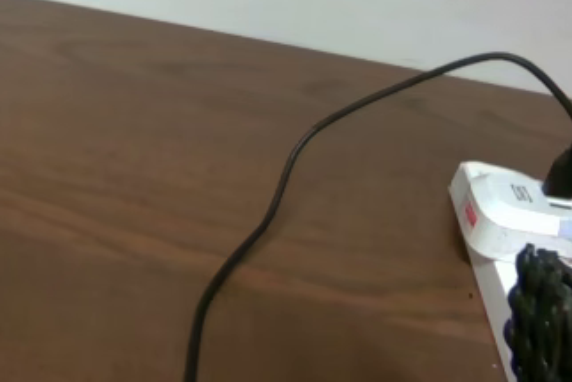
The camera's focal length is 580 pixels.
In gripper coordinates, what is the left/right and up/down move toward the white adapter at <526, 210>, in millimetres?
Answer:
174mm right, 105mm down.
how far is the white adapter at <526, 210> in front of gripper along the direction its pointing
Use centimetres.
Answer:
~19.5cm.
